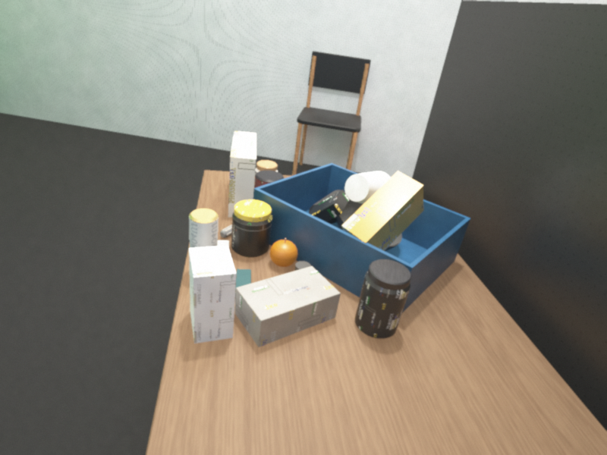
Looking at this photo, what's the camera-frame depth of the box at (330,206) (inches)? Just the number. 33.9
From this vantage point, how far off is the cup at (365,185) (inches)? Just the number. 35.4
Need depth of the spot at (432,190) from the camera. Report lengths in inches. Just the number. 49.0
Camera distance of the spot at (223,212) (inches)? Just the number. 40.8
